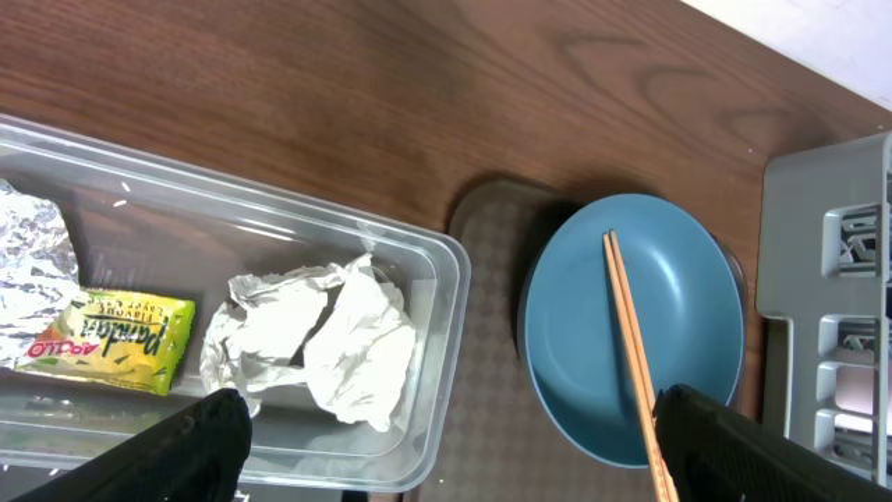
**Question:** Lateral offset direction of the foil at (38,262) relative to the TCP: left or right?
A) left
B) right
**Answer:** A)

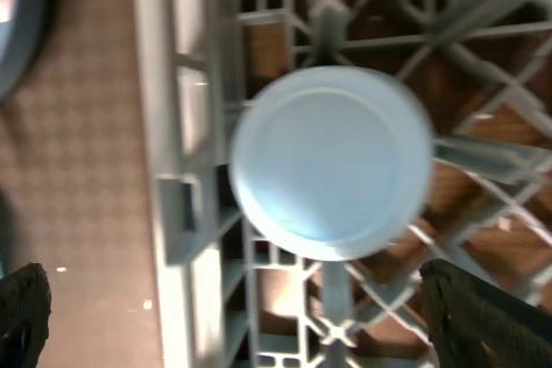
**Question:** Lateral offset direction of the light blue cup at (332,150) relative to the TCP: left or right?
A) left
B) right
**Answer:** B)

